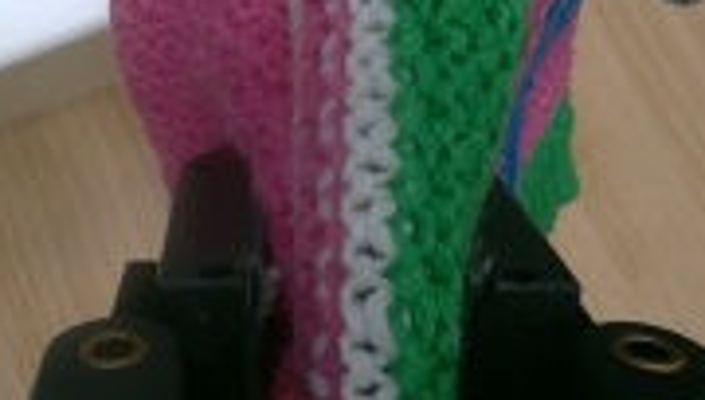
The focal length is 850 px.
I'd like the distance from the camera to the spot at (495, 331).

3.1 inches

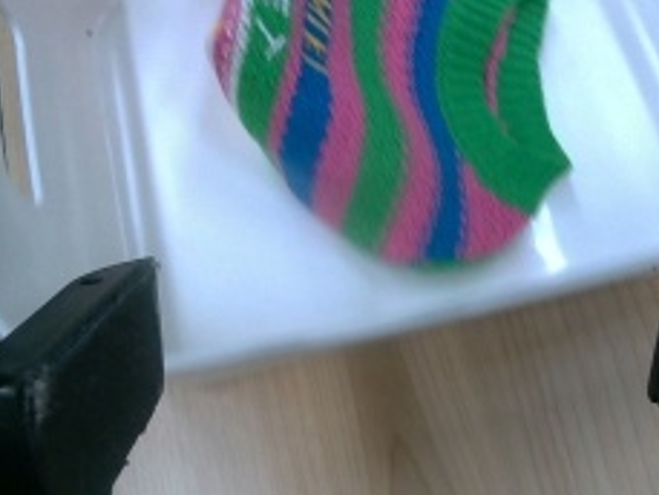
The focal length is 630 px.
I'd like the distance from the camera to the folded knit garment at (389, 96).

9.2 inches

